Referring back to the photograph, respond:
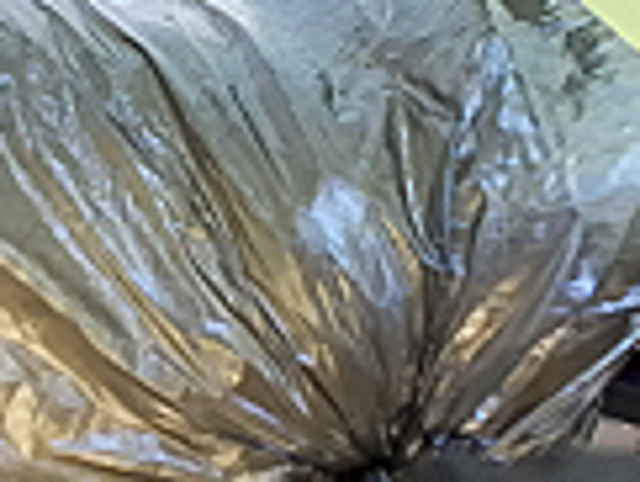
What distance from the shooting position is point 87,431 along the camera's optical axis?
0.115m

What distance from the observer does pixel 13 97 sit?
5.01 inches

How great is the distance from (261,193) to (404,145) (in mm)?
42

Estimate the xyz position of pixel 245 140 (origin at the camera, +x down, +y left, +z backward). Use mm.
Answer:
(-28, 21, -131)

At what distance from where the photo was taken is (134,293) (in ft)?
0.388

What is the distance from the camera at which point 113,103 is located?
0.132 meters

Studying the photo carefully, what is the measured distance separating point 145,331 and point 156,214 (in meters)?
0.030

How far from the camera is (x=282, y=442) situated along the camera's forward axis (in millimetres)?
119

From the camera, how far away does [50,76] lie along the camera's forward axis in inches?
5.09

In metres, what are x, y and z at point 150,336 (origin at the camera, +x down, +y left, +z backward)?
(0.024, 0.042, -0.116)

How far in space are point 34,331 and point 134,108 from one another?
0.065 metres

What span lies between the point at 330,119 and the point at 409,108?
0.079ft

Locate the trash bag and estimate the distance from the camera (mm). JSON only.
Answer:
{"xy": [245, 214], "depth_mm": 123}

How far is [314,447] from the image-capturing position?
0.120 m

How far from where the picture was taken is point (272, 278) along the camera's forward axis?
11.9cm
